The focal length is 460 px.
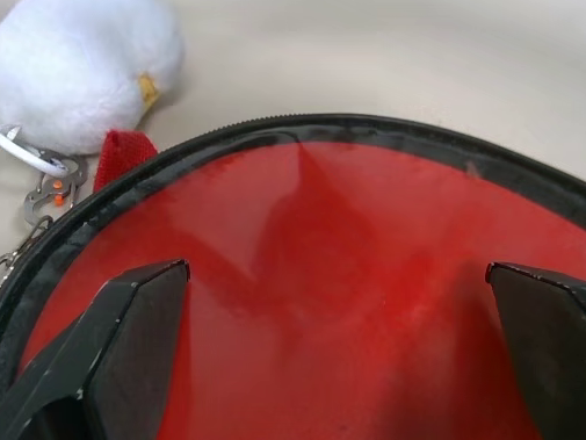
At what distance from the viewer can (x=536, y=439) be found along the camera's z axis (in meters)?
0.087

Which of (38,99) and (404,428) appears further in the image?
(38,99)

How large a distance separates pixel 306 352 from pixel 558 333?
0.162ft

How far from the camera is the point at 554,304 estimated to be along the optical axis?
78mm

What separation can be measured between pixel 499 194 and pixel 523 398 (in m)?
0.063

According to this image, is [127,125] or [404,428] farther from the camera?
[127,125]

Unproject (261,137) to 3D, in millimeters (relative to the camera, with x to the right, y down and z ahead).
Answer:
(-9, -24, 139)

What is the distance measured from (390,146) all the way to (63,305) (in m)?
0.098

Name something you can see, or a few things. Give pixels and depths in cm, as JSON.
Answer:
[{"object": "small clip", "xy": [41, 195], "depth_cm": 14.3}]

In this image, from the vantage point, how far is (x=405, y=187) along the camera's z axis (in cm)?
13.1

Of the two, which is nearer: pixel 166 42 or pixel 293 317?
pixel 293 317

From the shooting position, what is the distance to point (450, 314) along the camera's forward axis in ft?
0.351

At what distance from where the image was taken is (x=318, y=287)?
111 mm

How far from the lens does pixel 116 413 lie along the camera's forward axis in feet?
0.211

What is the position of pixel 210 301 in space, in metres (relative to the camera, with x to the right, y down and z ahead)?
(-0.019, 0.019, 0.108)

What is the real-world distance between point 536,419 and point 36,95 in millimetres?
165

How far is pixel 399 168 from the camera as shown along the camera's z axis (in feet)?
0.444

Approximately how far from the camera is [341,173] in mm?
133
